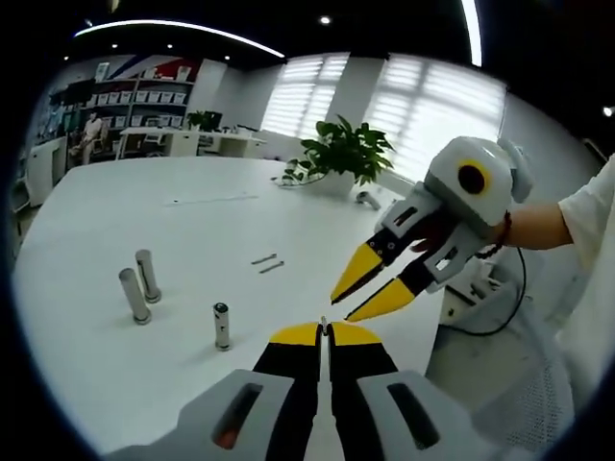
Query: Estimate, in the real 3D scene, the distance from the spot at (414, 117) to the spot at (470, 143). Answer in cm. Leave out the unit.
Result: 255.4
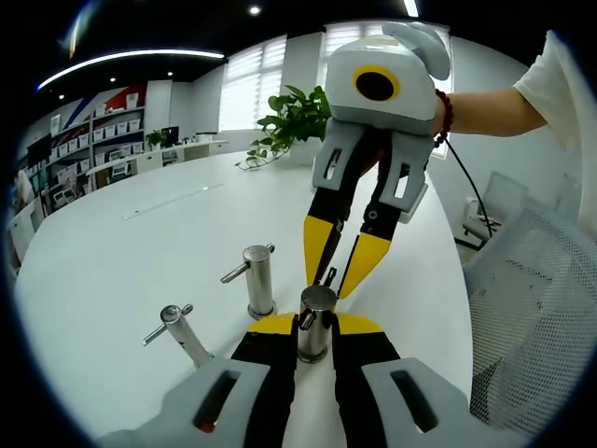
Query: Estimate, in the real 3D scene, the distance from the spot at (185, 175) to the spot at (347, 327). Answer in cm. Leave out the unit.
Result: 74.5
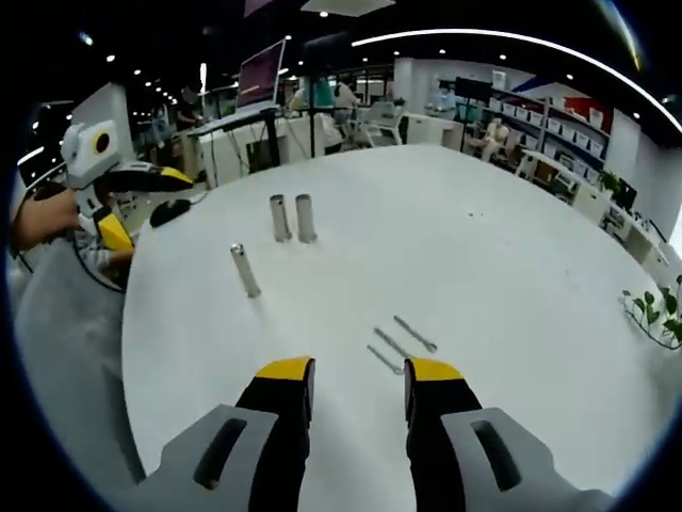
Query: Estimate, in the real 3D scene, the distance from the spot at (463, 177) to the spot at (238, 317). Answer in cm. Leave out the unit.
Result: 63.6
